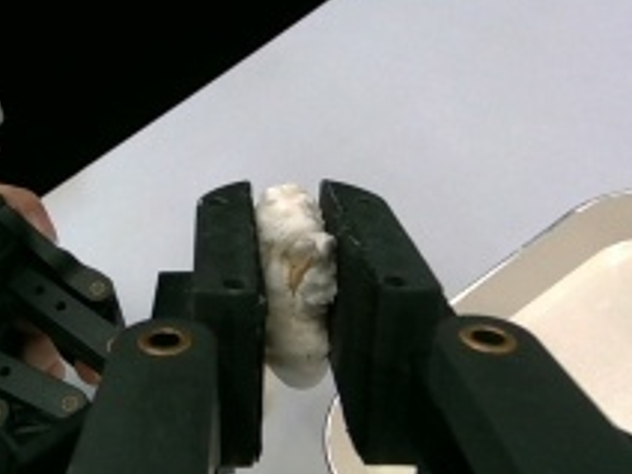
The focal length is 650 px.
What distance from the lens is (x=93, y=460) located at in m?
0.05

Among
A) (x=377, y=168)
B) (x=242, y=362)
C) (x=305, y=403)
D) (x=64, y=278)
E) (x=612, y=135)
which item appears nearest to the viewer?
(x=242, y=362)

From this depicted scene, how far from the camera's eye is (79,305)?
0.20 m

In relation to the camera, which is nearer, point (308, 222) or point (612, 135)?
point (308, 222)

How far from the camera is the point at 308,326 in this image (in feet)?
0.30

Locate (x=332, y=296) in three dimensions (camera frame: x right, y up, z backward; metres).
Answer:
(0.002, -0.008, -0.093)

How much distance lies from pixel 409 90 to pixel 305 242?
304 mm

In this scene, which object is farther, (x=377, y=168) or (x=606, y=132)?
(x=377, y=168)

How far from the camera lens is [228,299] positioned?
0.248 ft

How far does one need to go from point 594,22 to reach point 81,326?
11.74 inches

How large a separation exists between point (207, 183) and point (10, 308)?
21.9 centimetres

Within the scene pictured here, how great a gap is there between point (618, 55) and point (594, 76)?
16 mm

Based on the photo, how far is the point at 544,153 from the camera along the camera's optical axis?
0.30 meters

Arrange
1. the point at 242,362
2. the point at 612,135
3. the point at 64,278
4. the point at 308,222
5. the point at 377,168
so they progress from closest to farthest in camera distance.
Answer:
the point at 242,362 < the point at 308,222 < the point at 64,278 < the point at 612,135 < the point at 377,168

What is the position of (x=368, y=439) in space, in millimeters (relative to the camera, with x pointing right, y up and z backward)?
(6, -25, -85)

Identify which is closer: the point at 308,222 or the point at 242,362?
the point at 242,362

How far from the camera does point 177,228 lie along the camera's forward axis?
1.286 ft

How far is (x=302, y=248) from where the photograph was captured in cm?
9.4

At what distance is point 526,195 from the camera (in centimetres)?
28.8

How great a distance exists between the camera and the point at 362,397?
8.5 cm

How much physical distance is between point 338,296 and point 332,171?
272 millimetres

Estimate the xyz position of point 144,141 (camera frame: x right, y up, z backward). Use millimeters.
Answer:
(-137, 76, -500)

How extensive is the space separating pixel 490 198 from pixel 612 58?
3.88 inches
